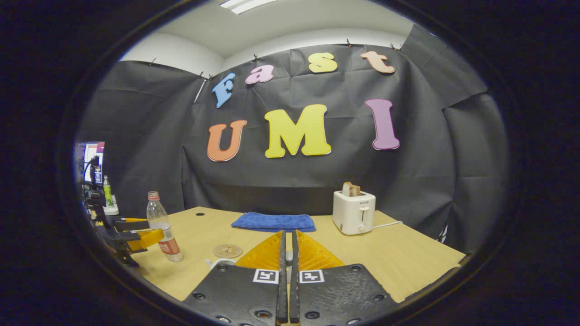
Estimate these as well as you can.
From the camera's point of view, which is nearer: the spot at pixel 206,150 or the spot at pixel 350,184?
A) the spot at pixel 206,150
B) the spot at pixel 350,184
=> B
In the actual world, the spot at pixel 392,123 is how far from the spot at pixel 365,165?
A) 0.162 m
B) 0.280 m
C) 0.484 m
D) 0.094 m
=> B
Which is nearest the camera out of the spot at pixel 172,251 and the spot at pixel 392,123?
A) the spot at pixel 172,251
B) the spot at pixel 392,123
=> A
Between the spot at pixel 401,143 and the spot at pixel 309,121, which is at greater depth?
A) the spot at pixel 309,121
B) the spot at pixel 401,143
=> A
